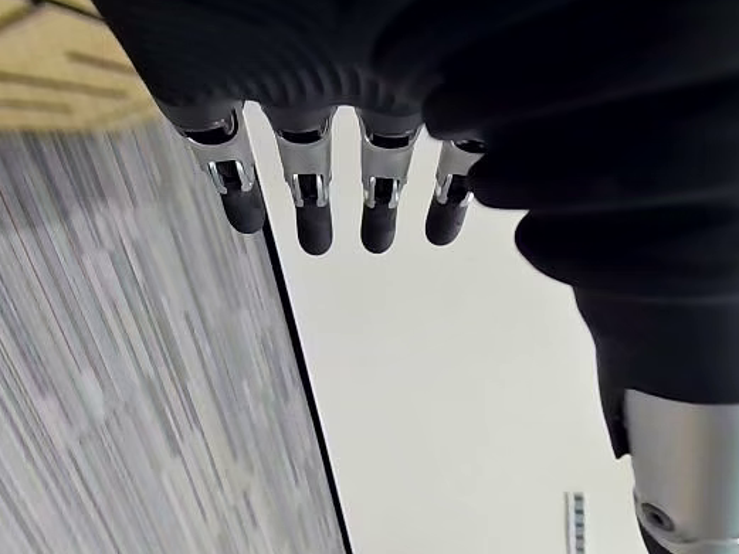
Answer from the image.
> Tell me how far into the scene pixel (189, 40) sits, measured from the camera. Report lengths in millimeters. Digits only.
78
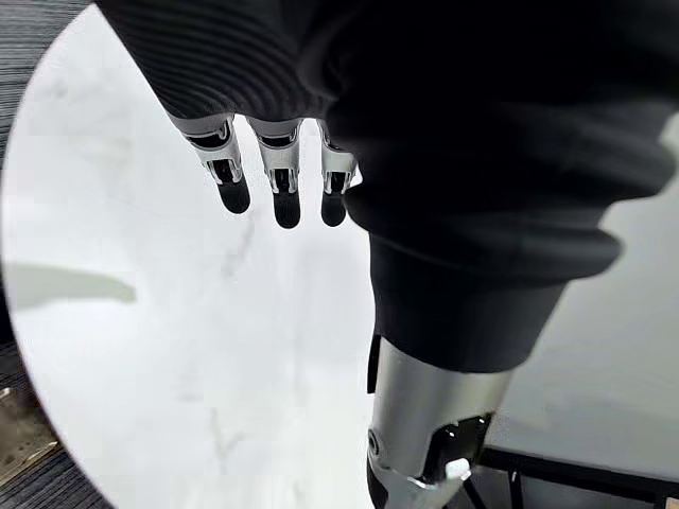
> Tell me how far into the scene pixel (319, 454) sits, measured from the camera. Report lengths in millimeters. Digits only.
389
